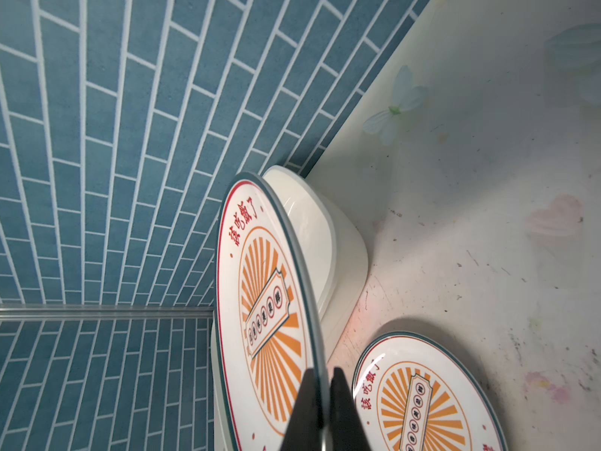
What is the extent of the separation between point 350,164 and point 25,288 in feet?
2.873

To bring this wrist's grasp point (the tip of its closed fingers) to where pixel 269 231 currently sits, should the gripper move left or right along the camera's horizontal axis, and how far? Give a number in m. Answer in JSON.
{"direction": "left", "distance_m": 0.023}

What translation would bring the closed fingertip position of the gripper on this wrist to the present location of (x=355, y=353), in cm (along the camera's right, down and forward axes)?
(7.5, 12.2, 26.8)

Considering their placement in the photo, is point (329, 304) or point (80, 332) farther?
point (80, 332)

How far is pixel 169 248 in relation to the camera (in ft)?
2.323

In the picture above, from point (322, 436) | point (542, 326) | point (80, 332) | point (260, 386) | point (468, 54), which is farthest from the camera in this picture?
point (80, 332)

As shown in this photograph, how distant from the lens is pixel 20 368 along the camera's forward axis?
27.84 inches

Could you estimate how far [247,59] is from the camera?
406 mm

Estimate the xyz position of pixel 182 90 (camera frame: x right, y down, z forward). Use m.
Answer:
(-0.183, -0.199, 0.425)

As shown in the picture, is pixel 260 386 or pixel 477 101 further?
pixel 477 101

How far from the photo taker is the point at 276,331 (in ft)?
0.470

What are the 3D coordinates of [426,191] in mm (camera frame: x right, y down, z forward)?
(160, -39, 309)

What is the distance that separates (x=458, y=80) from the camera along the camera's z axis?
0.303m

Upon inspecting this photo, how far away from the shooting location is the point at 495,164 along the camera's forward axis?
0.250m

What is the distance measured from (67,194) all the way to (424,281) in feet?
2.108

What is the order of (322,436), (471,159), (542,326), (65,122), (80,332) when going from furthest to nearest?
1. (80,332)
2. (65,122)
3. (471,159)
4. (542,326)
5. (322,436)

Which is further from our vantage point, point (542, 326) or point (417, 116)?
point (417, 116)

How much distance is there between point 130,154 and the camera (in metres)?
0.485

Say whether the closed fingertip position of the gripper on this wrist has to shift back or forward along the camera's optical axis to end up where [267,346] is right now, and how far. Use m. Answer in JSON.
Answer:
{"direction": "forward", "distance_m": 0.062}

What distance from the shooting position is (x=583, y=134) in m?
0.198

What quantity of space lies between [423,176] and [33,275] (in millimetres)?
911

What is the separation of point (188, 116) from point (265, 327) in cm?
41.4

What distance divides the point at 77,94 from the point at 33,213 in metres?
0.288

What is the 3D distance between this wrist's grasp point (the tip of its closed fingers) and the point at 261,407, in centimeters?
9.2

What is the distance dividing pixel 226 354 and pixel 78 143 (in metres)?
0.446

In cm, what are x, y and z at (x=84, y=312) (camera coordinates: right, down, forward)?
(-65.9, 25.0, 82.8)

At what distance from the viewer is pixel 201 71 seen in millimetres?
410
